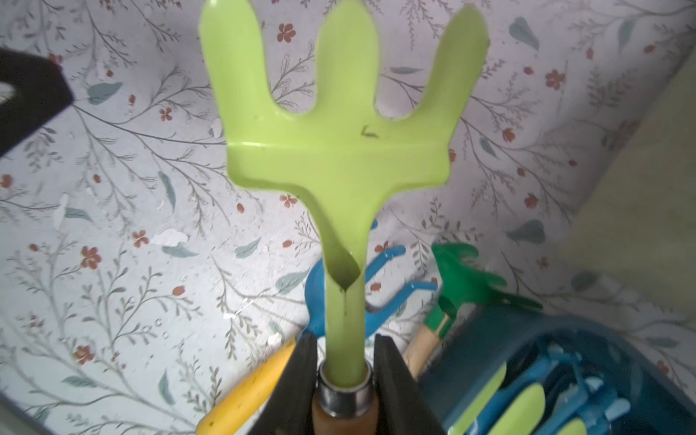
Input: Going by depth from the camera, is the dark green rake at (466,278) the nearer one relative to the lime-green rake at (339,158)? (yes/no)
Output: no
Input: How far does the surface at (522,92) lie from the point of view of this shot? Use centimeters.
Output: 21.3 cm
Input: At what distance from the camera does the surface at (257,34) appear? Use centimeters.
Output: 6.6 cm
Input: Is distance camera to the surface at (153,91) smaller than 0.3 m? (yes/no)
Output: yes
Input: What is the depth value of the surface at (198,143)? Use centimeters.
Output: 21.4 cm
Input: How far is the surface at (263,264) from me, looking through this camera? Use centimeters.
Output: 21.0 cm
